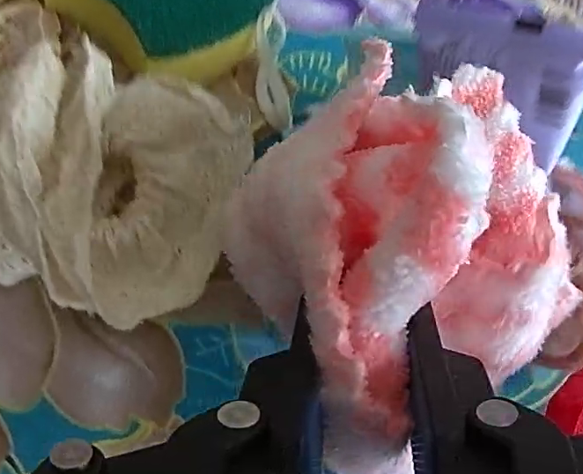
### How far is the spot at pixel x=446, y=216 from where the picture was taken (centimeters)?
~8.6 centimeters

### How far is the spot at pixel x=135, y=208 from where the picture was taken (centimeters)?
~16.6 centimeters

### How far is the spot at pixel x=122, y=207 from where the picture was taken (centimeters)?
~16.6 centimeters

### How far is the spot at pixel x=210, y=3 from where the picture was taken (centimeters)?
~20.1 centimeters

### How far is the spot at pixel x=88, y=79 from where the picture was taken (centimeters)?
~15.1 centimeters

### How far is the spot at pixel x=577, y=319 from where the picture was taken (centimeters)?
~16.3 centimeters

